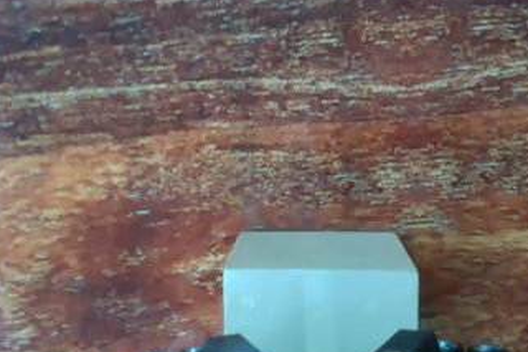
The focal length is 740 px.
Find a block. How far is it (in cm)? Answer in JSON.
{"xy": [319, 285], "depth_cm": 18.3}
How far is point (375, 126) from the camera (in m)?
0.280
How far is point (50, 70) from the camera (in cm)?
27.7
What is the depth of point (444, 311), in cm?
28.2
